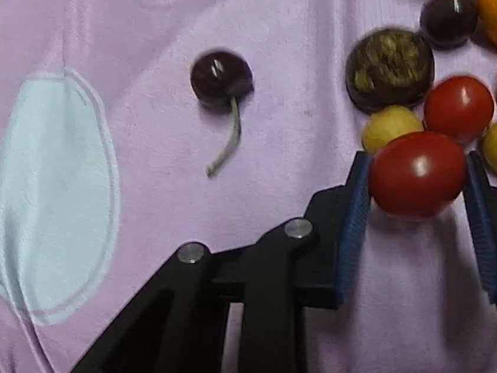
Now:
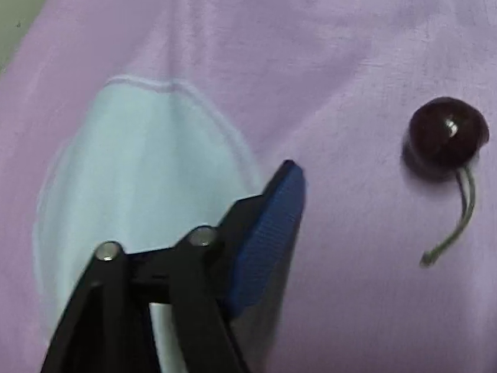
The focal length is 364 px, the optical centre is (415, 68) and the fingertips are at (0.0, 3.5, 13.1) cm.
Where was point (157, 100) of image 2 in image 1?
[56, 87]
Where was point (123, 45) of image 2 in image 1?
[34, 50]
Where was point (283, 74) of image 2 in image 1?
[129, 50]
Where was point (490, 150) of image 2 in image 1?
[262, 87]
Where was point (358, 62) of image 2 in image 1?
[172, 34]
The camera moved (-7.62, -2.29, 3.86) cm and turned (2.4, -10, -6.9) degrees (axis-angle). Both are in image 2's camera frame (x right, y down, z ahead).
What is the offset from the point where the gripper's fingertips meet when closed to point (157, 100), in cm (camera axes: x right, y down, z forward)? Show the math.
Same point in image 1: (56, 87)
Lens distortion: too large to triangulate
Depth by eye ~ 13.9 cm
Right of the camera ~ -12.1 cm
Down from the camera ~ 1.5 cm
Offset = (right, down, depth) - fingertips = (-12.1, 1.5, 13.9) - (0.0, 3.5, 13.1) = (-12.1, -2.0, 0.8) cm
Between the fingers? no
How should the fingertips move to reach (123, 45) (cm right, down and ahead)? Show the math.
Same point in image 1: (34, 50)
Lens distortion: too large to triangulate
Depth by eye ~ 16.1 cm
Right of the camera ~ -17.0 cm
Down from the camera ~ -1.3 cm
Offset = (right, down, depth) - fingertips = (-17.0, -1.3, 16.1) - (0.0, 3.5, 13.1) = (-17.0, -4.8, 3.0) cm
Between the fingers? no
